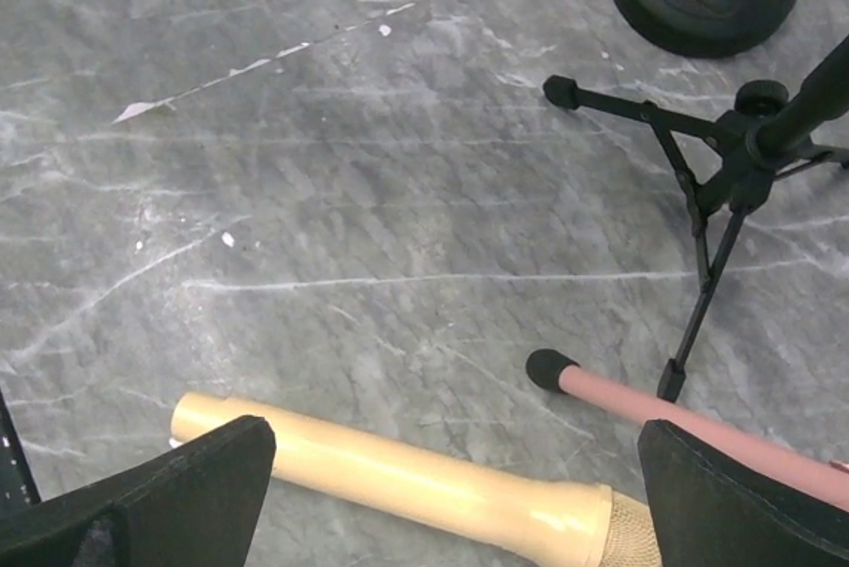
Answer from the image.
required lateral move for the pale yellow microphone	right
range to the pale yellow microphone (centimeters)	28
